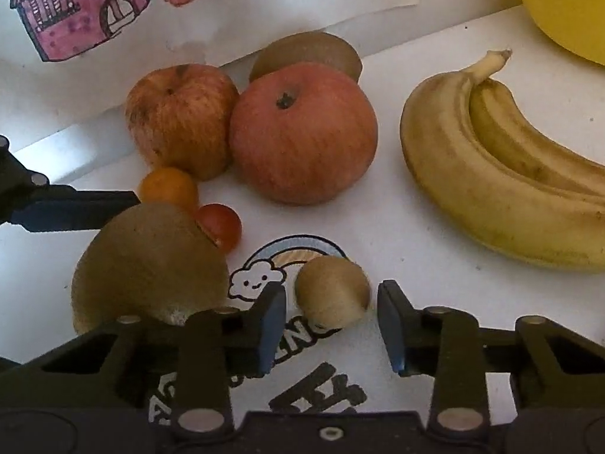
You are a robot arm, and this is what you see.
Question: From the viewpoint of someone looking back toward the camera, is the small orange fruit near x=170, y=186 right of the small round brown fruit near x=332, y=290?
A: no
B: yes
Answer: B

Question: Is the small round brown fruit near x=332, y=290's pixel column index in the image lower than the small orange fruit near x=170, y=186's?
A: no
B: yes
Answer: A

